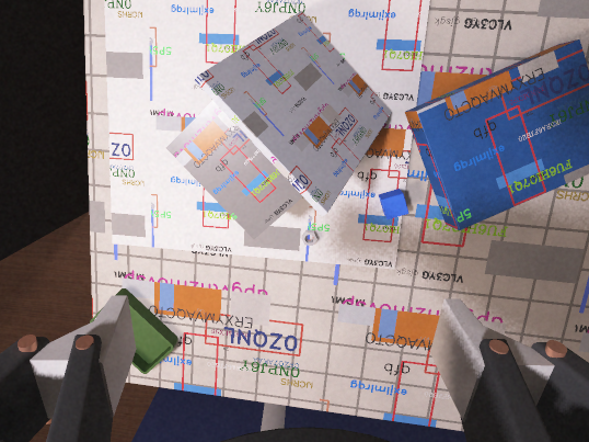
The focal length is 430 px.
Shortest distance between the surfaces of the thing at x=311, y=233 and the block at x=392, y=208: 6.4 cm
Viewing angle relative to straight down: 17°
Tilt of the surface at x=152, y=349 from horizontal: 0°
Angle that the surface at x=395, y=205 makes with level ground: 0°
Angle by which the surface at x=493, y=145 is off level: 12°
